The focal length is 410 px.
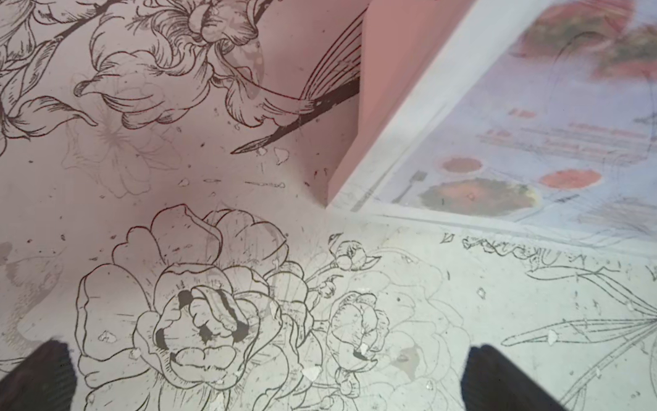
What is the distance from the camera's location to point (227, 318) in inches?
7.62

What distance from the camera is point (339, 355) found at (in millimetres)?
203

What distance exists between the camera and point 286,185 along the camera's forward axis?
199 millimetres

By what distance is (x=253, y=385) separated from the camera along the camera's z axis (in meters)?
0.195

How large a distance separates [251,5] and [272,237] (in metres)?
0.109

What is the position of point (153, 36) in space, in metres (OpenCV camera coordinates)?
(-0.087, -0.078, 0.188)

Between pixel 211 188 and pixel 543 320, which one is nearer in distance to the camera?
pixel 211 188

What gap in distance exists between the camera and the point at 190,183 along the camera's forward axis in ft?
0.625

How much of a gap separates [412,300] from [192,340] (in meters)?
0.102

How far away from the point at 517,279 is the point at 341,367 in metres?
0.092

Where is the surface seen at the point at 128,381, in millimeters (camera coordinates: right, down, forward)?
(-88, 71, 185)

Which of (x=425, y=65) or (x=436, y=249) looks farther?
(x=436, y=249)

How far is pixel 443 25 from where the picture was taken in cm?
7.7

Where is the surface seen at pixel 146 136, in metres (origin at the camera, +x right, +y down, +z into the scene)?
(-0.088, -0.031, 0.187)

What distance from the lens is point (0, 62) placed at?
17.4 cm

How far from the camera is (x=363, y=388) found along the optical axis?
20.4 centimetres

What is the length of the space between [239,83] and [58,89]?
0.287 ft

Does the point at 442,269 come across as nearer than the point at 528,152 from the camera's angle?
No

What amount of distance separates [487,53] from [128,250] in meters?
0.168

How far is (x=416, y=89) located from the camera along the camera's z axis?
89 millimetres

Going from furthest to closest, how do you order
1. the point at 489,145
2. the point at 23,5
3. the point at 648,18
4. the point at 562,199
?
the point at 23,5 > the point at 562,199 > the point at 489,145 > the point at 648,18

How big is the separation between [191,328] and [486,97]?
156 mm

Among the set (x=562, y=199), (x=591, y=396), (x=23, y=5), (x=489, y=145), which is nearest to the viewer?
(x=489, y=145)
